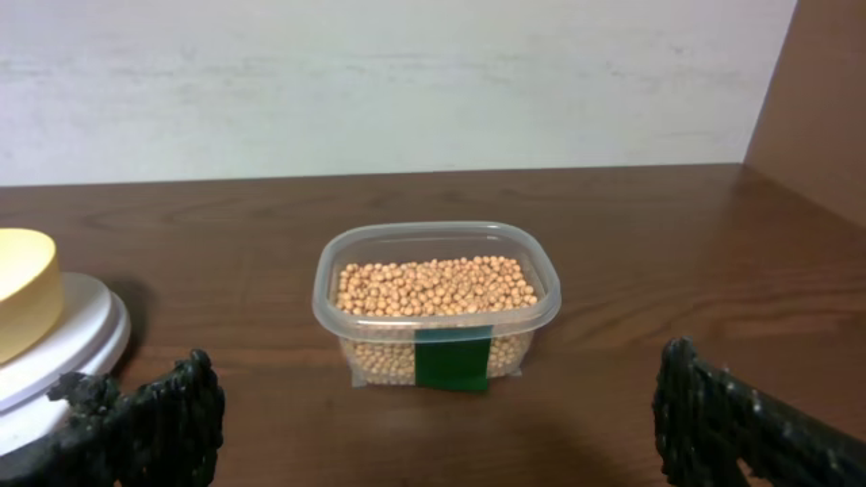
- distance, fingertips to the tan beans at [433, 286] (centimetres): 21.0
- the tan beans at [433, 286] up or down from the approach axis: down
